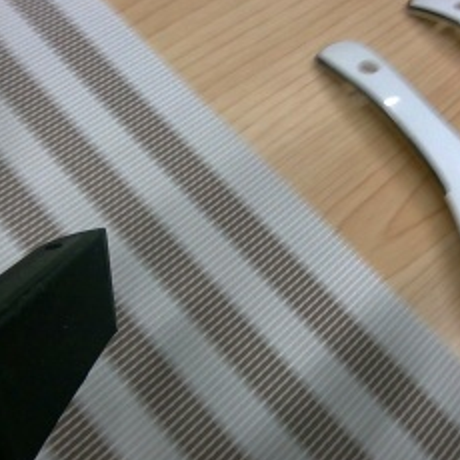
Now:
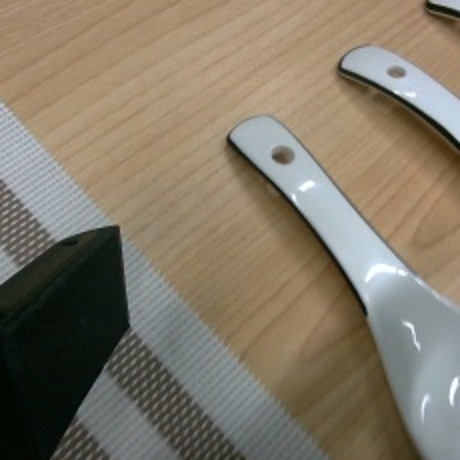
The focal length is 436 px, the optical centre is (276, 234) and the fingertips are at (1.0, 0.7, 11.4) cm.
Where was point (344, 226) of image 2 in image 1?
[426, 123]
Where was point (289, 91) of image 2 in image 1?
[365, 24]
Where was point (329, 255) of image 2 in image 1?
[413, 149]
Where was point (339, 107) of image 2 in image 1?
[409, 39]
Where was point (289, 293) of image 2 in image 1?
[374, 182]
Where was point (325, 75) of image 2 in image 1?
[395, 13]
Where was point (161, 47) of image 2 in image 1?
out of view
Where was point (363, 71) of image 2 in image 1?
[432, 5]
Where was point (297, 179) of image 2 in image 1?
[383, 85]
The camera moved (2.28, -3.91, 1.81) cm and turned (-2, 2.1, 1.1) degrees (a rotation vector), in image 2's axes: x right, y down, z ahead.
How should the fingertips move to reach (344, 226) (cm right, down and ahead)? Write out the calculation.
Match in image 1: (426, 123)
Lens distortion: small
Corrected for the turn = (426, 123) rotated by (2, -2.1, -1.1) degrees = (407, 105)
Shift in y = 105 - 226 = -121 px
Pixels from centre = 105 - 234 = -129 px
Depth = (focal length * move down - pixels from centre * move ahead) / shift = (436 * (-3.91) - (-129) * 1.81) / (-121) = (-1704.76 - (-233.49)) / (-121) = -1471.27 / (-121) = 12.2 cm
Right of the camera = (x - centre x) * depth / focal length = (344 - 276) * 12.2 / 436 = 1.9 cm
Down from the camera = (y - centre y) * depth / focal length = (226 - 234) * 12.2 / 436 = -0.2 cm
Offset = (right, down, depth) - fingertips = (1.9, -0.2, 12.2) - (1.0, 0.7, 11.4) = (0.9, -0.9, 0.8) cm
Between the fingers? maybe
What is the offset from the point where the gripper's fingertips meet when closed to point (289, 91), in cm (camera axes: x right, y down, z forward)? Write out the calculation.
Match in image 1: (365, 24)
Lens distortion: small
Corrected for the turn = (365, 24) rotated by (2, -2.1, -1.1) degrees = (346, 5)
Shift in y = 5 - 91 = -86 px
Pixels from centre = 5 - 234 = -229 px
Depth = (focal length * move down - pixels from centre * move ahead) / shift = (436 * (-3.91) - (-229) * 1.81) / (-86) = (-1704.76 - (-414.49)) / (-86) = -1290.27 / (-86) = 15.0 cm
Right of the camera = (x - centre x) * depth / focal length = (289 - 276) * 15.0 / 436 = 0.4 cm
Down from the camera = (y - centre y) * depth / focal length = (91 - 234) * 15.0 / 436 = -4.9 cm
Offset = (right, down, depth) - fingertips = (0.4, -4.9, 15.0) - (1.0, 0.7, 11.4) = (-0.6, -5.6, 3.6) cm
Between the fingers? no
